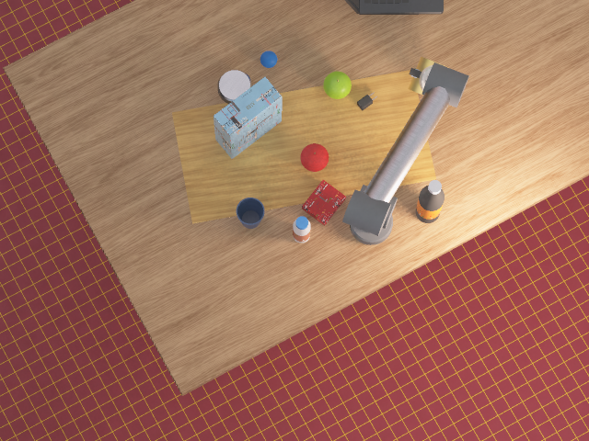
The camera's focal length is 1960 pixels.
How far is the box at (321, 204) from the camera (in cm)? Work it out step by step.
Physical size ≈ 8.6 cm
Edges: (313, 216), (334, 188)
Size in pixels = √((334 - 313)² + (216 - 188)²) = 35 px
Distance from the camera = focal length × physical size / size in pixels = 1960 × 8.6 / 35 = 481.6 cm
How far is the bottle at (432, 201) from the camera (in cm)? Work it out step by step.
Physical size ≈ 5.9 cm
Edges: (418, 197), (442, 205)
Size in pixels = √((442 - 418)² + (205 - 197)²) = 25 px
Distance from the camera = focal length × physical size / size in pixels = 1960 × 5.9 / 25 = 462.6 cm
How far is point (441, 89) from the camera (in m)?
4.519
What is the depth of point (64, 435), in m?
5.361
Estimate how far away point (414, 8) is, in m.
4.918
